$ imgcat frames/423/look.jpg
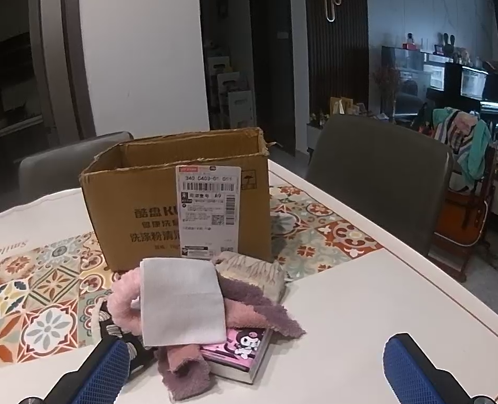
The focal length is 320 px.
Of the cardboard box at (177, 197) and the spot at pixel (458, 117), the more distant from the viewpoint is the spot at pixel (458, 117).
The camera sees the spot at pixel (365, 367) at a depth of twenty-six centimetres.
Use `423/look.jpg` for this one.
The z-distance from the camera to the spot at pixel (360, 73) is two hundred seventy-three centimetres.
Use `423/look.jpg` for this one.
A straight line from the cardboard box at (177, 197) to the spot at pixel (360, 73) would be two hundred eighty-seven centimetres long.
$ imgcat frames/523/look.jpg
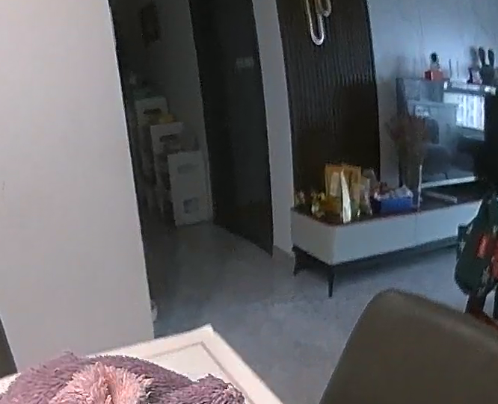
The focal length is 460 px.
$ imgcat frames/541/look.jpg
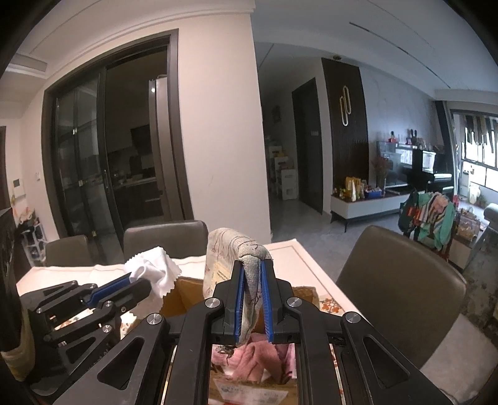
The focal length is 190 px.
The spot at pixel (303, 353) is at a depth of five centimetres.
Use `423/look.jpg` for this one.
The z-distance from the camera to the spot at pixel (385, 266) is forty centimetres.
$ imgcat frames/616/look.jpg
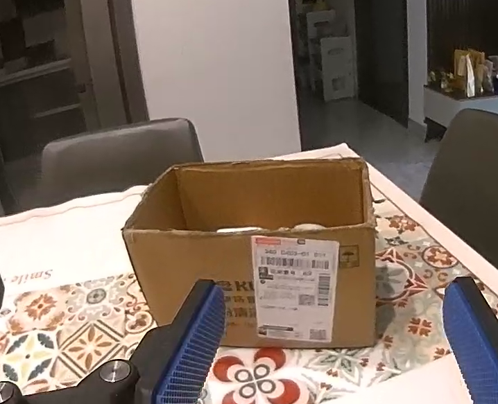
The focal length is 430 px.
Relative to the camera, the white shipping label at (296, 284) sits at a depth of thirty-seven centimetres.
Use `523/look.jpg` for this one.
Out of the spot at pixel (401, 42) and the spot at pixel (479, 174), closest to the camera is the spot at pixel (401, 42).
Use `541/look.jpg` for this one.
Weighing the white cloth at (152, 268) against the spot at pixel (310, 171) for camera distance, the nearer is the white cloth at (152, 268).
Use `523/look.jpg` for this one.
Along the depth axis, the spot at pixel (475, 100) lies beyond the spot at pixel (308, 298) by seventy-seven centimetres.
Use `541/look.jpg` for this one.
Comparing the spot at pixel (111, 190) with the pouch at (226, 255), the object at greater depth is the spot at pixel (111, 190).
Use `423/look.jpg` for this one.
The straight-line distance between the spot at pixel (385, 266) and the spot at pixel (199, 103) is one hundred forty-two centimetres.
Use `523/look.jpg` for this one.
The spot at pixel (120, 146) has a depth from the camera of one hundred thirty-seven centimetres.
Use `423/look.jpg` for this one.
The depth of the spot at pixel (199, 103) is one hundred sixty-one centimetres.
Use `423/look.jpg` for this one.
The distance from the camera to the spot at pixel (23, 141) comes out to two hundred seventy-nine centimetres.
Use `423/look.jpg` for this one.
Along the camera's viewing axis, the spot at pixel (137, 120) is one hundred fifty-two centimetres out.
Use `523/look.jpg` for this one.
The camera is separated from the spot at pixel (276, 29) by two hundred forty-four centimetres.
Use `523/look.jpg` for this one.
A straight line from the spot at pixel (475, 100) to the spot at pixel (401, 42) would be eighty centimetres long.
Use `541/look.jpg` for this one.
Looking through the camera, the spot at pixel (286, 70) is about two hundred forty-two centimetres away.
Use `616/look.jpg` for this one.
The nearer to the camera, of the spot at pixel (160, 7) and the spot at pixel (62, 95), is the spot at pixel (160, 7).
